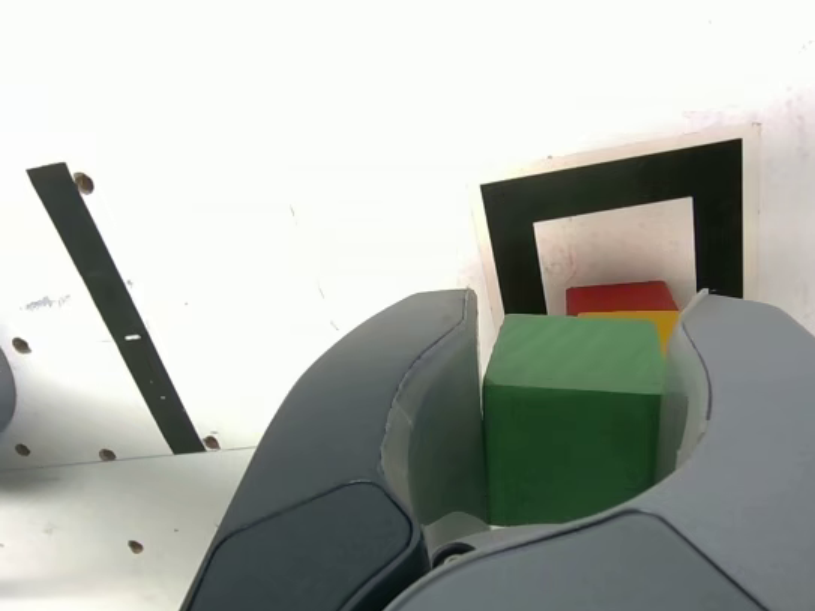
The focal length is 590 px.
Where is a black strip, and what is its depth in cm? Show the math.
Position in the image: (113, 303)
Edge pixels: (45, 167), (188, 453)
Span in pixels = √((188 - 45)² + (453 - 167)²) = 320 px
Physical span ≈ 14.8 cm
Distance = focal length · physical span / span in pixels = 590 · 14.8 / 320 = 27.3 cm
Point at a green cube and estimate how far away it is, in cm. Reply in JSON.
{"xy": [574, 416], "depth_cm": 11.1}
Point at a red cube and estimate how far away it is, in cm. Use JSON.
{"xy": [619, 297], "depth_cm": 22.9}
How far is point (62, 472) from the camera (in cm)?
32.5
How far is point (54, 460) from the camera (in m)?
0.321
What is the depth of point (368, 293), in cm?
25.5
